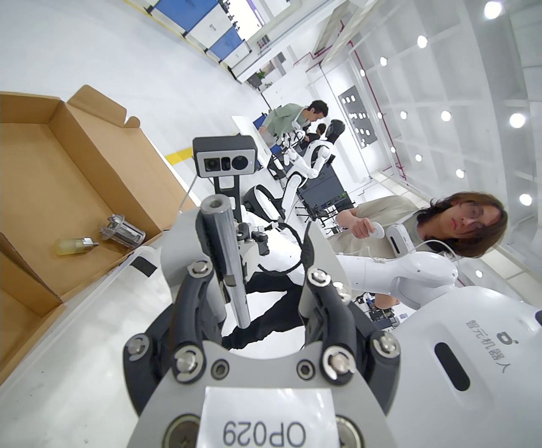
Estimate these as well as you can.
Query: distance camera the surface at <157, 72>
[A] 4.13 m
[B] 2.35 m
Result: B
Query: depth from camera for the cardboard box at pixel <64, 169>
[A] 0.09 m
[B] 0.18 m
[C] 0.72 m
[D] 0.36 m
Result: D
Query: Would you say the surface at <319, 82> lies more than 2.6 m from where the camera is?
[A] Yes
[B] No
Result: A
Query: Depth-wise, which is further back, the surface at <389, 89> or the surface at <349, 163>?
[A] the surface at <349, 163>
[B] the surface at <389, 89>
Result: A
